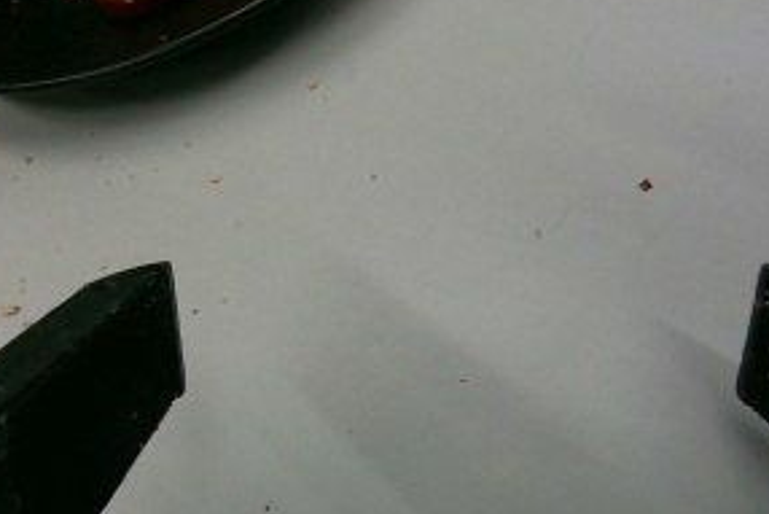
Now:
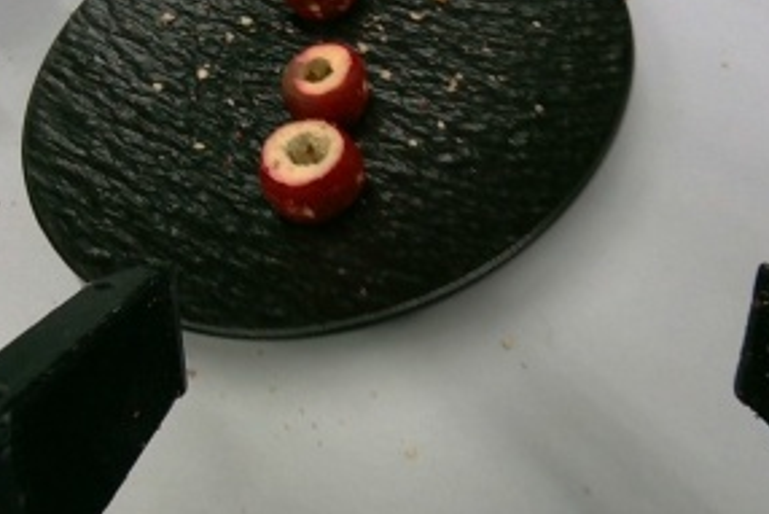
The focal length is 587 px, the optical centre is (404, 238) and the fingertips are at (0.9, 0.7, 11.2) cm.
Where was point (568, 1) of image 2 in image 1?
out of view
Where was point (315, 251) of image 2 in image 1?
[137, 32]
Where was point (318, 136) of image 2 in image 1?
out of view
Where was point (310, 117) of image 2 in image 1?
out of view
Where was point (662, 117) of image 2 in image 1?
out of view
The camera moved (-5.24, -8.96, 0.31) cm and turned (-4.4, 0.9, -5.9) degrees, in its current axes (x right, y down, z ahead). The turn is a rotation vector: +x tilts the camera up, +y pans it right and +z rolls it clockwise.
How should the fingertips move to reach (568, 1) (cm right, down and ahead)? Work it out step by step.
In image 1: out of view, so can't triangulate
Depth by eye ≈ 19.8 cm
Right of the camera = (x - centre x) · depth / focal length = (568 - 404) · 19.8 / 587 = 5.5 cm
Down from the camera = (y - centre y) · depth / focal length = (1 - 238) · 19.8 / 587 = -8.0 cm
From the fingertips = (right, down, depth) - fingertips = (5.5, -8.0, 19.8) - (0.9, 0.7, 11.2) = (4.6, -8.7, 8.6) cm
Is that point where the fingertips would close? no
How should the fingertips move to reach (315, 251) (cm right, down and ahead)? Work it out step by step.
In image 1: (137, 32)
Lens distortion: small
Corrected for the turn = (137, 32) rotated by (4.4, -0.9, 5.9) degrees = (143, -50)
Disparity in y = -50 - 251 = -301 px
Pixels from centre = -50 - 238 = -288 px
Depth = (focal length · move down - pixels from centre · move ahead) / disparity = (587 · (-8.96) - (-288) · 0.31) / (-301) = (-5259.52 - (-89.28)) / (-301) = -5170.24 / (-301) = 17.2 cm
Right of the camera = (x - centre x) · depth / focal length = (315 - 404) · 17.2 / 587 = -2.6 cm
Down from the camera = (y - centre y) · depth / focal length = (251 - 238) · 17.2 / 587 = 0.4 cm
From the fingertips = (right, down, depth) - fingertips = (-2.6, 0.4, 17.2) - (0.9, 0.7, 11.2) = (-3.5, -0.3, 6.0) cm
Is that point where the fingertips would close? no
